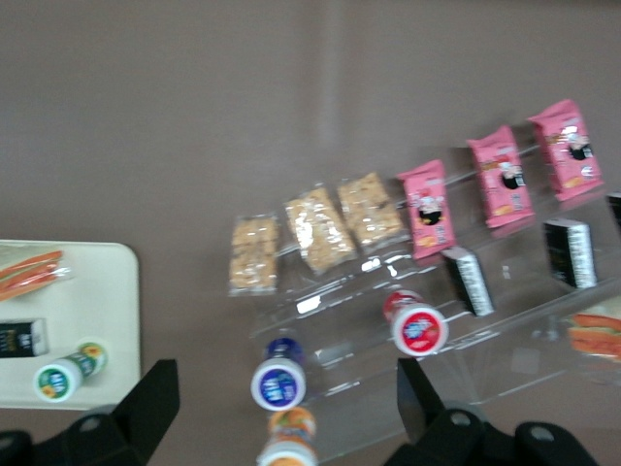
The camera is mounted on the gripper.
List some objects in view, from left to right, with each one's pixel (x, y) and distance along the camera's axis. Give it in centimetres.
1. packaged sandwich: [24, 269], 52.1 cm
2. white tray: [100, 302], 57.3 cm
3. packaged sandwich: [253, 268], 51.1 cm
4. blue labeled bottle: [278, 382], 40.2 cm
5. packaged sandwich: [322, 237], 51.8 cm
6. clear acrylic display stand: [343, 331], 57.0 cm
7. packaged sandwich: [367, 208], 51.5 cm
8. pink snack packet: [432, 231], 48.9 cm
9. pink snack packet: [497, 159], 47.8 cm
10. pink snack packet: [561, 130], 47.5 cm
11. packaged sandwich: [596, 330], 38.4 cm

